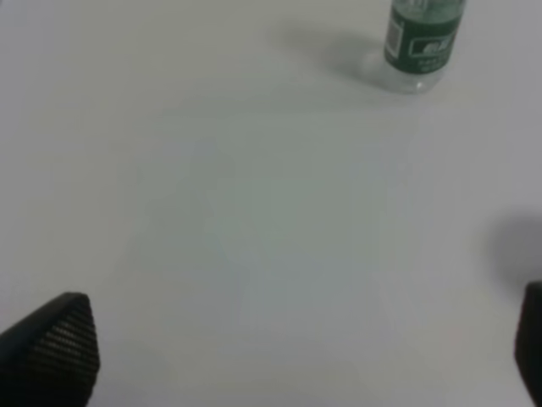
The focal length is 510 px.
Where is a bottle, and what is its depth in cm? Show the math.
Pixel: (424, 25)
Endpoints: (387, 38), (451, 49)
Apparent size = √((451 - 387)² + (49 - 38)²) = 65 px
Physical size ≈ 5.3 cm
Depth = focal length × physical size / apparent size = 510 × 5.3 / 65 = 41.6 cm
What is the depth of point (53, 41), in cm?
52.4
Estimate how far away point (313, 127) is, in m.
0.45
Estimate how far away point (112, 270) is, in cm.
37.1
